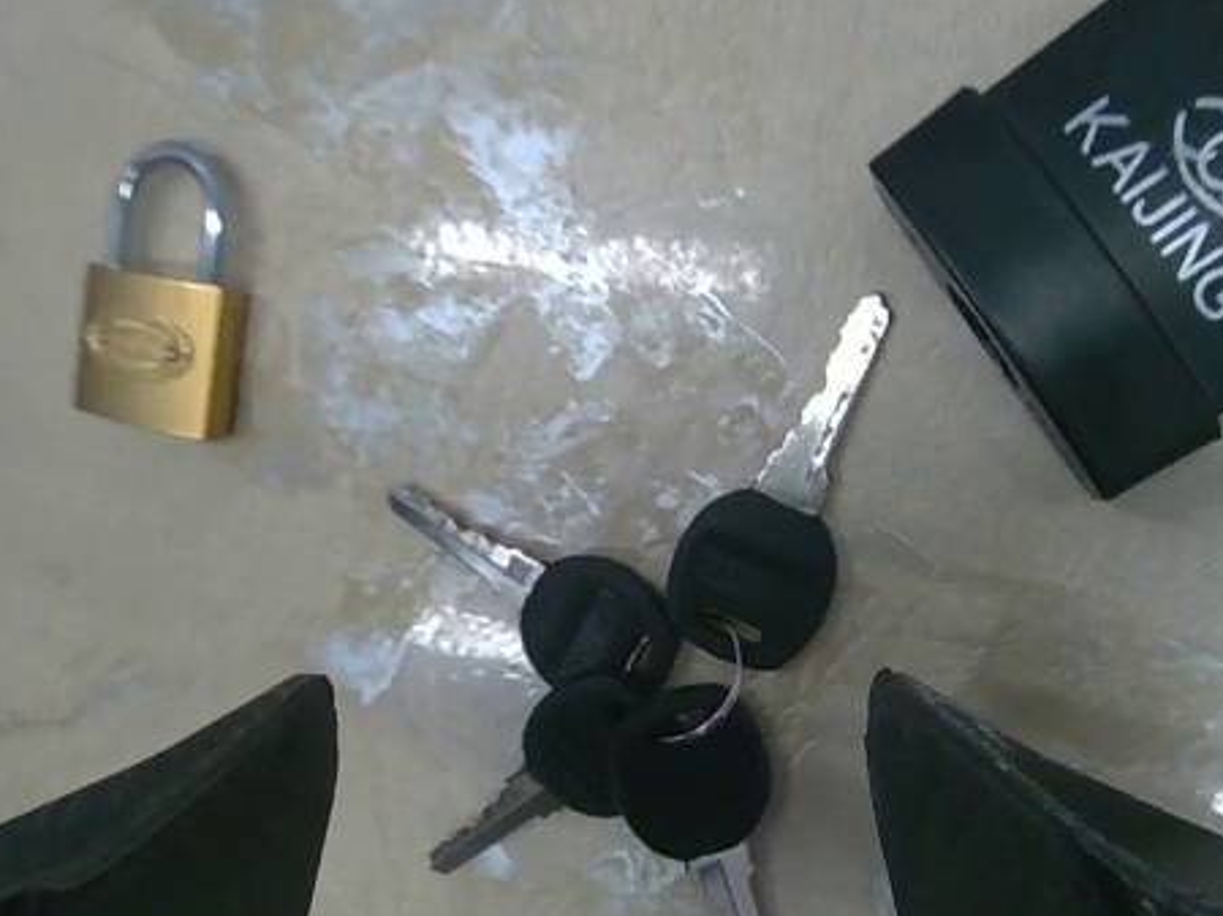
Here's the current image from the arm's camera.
Going by the picture alone, is the black KAIJING padlock at pixel [1164, 213] up or down from the black-headed key at pixel [691, 778]? One word.
Answer: up
Answer right or left: where is the black-headed key at pixel [691, 778] relative to the brass padlock at pixel [161, 338] in the photo?
Answer: right
Which horizontal direction in the frame leads the brass padlock at pixel [161, 338] to the small silver key at pixel [724, 873]?
Answer: right
Relative position in the image: is the brass padlock at pixel [161, 338] right or left of the black KAIJING padlock at pixel [1164, 213]?
Answer: left
To reach the small silver key at pixel [724, 873] in this image, which way should the brass padlock at pixel [161, 338] go vertically?
Answer: down
quick depth q: does the brass padlock at pixel [161, 338] need to go farther from the cam or closer to the cam to get to the black KAIJING padlock at pixel [1164, 213]?
Answer: closer
